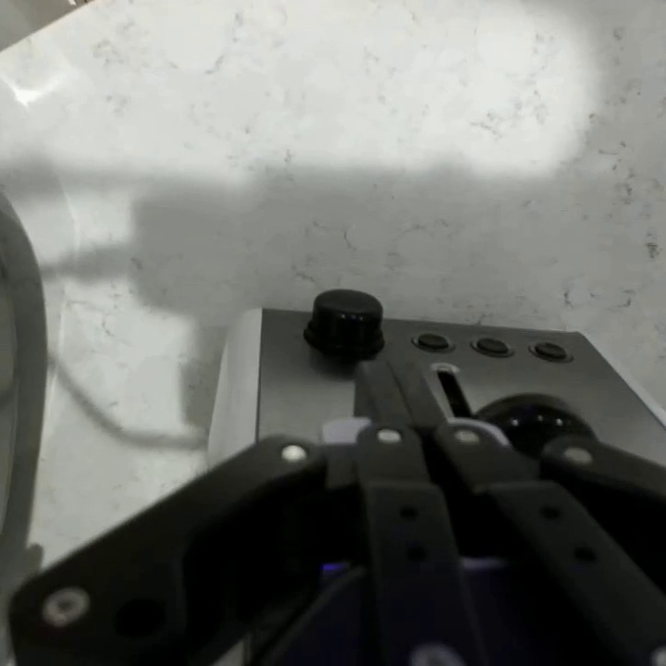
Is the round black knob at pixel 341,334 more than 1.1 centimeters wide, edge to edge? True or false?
True.
